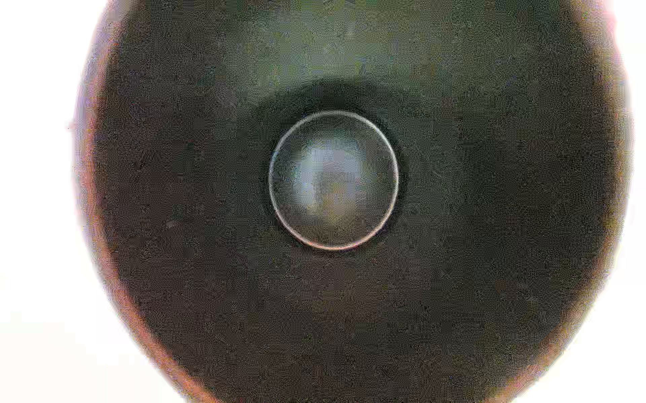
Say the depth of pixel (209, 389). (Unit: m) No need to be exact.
About 0.04 m from the camera.
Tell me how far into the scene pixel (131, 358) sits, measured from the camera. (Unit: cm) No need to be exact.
About 14 cm from the camera.
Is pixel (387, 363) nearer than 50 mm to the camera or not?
No
